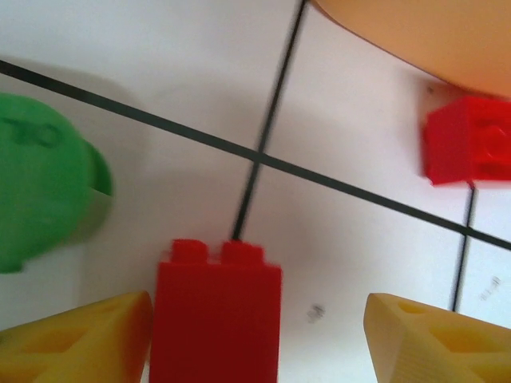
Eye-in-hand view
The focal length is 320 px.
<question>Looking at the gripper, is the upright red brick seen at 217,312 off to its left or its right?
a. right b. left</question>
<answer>b.</answer>
